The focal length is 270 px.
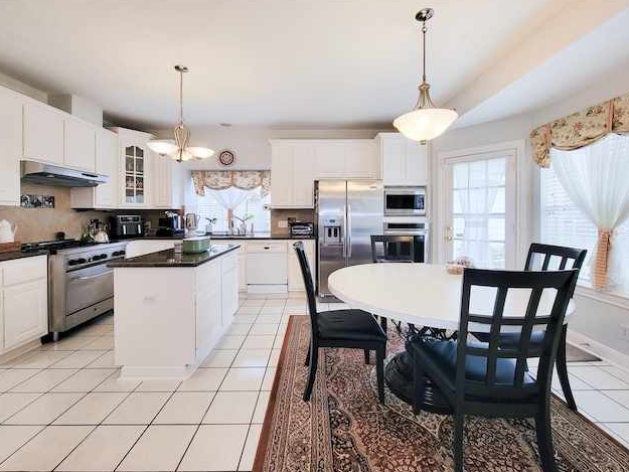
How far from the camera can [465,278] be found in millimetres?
1010

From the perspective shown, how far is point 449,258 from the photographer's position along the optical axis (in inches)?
143

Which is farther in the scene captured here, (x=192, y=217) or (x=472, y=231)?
(x=472, y=231)

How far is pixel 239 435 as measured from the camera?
1.43 meters

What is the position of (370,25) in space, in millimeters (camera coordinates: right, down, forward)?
(416, -1560, 1975)

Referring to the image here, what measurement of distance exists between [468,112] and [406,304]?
267cm

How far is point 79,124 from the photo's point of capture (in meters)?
3.04

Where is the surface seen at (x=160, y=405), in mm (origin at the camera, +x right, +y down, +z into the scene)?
(-974, 1067, 1675)

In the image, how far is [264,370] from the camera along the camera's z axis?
2.04 m

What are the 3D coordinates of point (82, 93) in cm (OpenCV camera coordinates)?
(-265, -163, 301)

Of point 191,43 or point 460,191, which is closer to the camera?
point 191,43

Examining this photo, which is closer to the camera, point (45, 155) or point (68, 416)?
point (68, 416)

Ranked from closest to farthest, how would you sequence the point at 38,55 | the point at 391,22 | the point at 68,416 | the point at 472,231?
the point at 68,416 < the point at 391,22 < the point at 38,55 < the point at 472,231

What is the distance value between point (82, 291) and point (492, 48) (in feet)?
14.5

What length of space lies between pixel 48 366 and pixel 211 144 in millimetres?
3378

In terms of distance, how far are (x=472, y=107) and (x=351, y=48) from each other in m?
1.50

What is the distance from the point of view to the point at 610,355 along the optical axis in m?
2.18

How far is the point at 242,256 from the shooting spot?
12.7ft

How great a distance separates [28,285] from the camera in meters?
2.27

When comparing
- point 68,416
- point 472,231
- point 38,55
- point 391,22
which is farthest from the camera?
point 472,231

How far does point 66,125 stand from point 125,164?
2.72ft

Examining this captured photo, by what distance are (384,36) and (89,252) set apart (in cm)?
347

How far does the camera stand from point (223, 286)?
8.58 ft
